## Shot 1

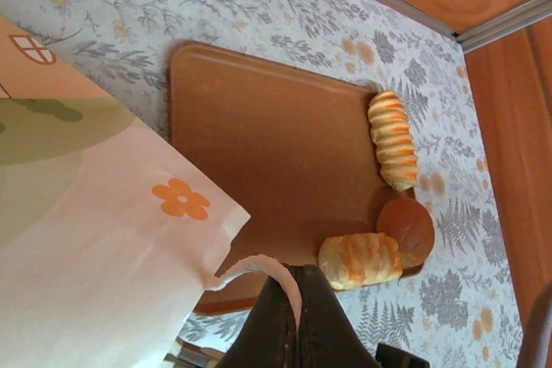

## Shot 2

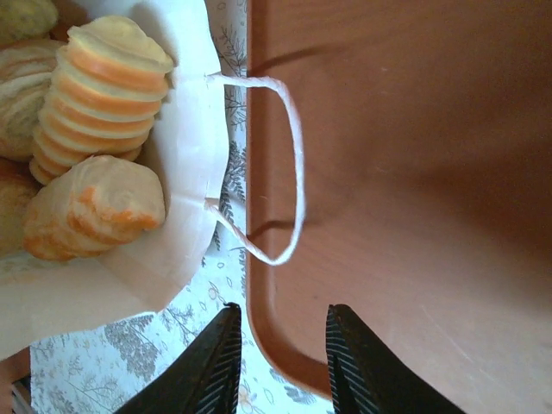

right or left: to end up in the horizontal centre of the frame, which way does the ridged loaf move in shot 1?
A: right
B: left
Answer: B
